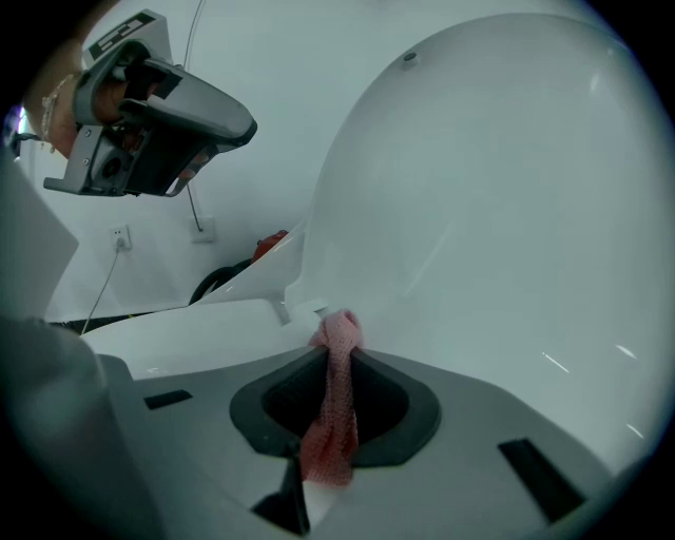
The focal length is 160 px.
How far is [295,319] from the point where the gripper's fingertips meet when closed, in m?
0.053

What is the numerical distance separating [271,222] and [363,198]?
1.929ft

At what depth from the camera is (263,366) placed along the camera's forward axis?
71mm

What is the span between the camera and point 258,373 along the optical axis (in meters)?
0.064

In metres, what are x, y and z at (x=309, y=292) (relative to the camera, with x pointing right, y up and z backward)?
(-0.030, -0.025, -0.170)

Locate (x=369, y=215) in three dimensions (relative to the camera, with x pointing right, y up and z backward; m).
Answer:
(0.027, 0.045, -0.129)

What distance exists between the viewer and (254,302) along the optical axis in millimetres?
165

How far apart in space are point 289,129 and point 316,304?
2.256 feet

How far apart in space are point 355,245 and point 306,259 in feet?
0.220

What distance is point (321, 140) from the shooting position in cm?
57.3

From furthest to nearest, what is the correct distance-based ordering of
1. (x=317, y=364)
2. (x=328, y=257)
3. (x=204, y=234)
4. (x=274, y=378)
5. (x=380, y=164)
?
(x=204, y=234) > (x=328, y=257) > (x=380, y=164) > (x=317, y=364) > (x=274, y=378)

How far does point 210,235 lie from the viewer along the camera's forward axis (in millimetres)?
505

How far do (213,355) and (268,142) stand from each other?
0.681 metres

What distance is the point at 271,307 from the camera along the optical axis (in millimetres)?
165

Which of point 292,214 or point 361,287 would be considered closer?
point 361,287

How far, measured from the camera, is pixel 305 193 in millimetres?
648

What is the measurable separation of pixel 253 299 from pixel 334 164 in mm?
175

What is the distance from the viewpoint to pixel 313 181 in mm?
646

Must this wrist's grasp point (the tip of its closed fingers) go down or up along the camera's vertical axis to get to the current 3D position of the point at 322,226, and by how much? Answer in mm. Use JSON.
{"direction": "up", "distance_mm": 97}

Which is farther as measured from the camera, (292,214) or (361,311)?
(292,214)

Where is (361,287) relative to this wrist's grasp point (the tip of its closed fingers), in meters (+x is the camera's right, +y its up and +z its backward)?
(0.027, 0.038, -0.026)

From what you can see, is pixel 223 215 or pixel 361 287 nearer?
pixel 361 287

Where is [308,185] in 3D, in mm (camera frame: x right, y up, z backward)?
(-125, 364, -640)

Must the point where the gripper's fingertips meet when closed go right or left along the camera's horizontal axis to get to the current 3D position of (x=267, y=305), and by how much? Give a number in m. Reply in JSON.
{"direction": "left", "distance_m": 0.070}

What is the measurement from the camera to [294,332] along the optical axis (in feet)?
0.444

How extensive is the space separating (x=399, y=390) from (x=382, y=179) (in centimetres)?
14.2

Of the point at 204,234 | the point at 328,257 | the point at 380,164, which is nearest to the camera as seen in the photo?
the point at 380,164
